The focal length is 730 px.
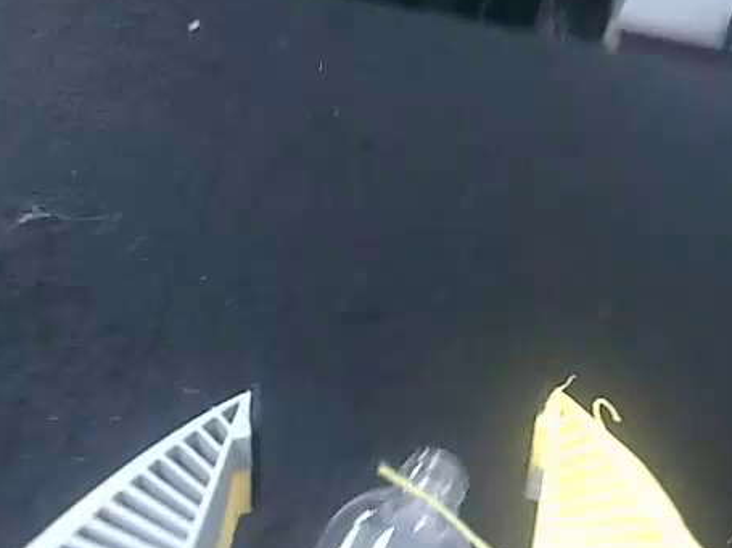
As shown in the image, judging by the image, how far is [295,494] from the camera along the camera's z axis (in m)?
0.225

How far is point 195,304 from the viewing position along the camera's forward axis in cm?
26.2

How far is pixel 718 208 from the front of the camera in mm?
324

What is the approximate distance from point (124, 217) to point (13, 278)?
0.152 ft

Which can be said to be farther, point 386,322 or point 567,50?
point 567,50

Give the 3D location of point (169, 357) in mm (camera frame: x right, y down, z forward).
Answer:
(-67, 29, 249)

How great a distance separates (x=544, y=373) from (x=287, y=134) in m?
0.151

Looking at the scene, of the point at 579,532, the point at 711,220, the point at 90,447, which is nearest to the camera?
the point at 579,532

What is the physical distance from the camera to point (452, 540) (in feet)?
0.733

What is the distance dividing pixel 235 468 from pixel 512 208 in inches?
8.77

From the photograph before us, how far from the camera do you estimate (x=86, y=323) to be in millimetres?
257

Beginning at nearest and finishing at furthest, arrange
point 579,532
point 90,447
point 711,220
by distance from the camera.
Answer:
point 579,532, point 90,447, point 711,220

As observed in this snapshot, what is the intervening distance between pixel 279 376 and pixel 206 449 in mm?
144

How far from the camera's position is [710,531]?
0.232m

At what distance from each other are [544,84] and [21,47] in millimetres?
251

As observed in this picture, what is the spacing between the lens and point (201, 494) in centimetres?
9.6

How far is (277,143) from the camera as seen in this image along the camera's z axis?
0.318m

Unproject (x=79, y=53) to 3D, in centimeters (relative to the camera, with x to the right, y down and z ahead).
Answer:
(-13.5, -10.4, 34.1)

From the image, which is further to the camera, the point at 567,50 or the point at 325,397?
the point at 567,50

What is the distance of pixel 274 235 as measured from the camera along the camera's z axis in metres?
0.286

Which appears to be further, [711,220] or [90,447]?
[711,220]

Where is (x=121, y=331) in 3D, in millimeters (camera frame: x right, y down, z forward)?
(-86, 20, 255)

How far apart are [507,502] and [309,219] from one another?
5.13 inches
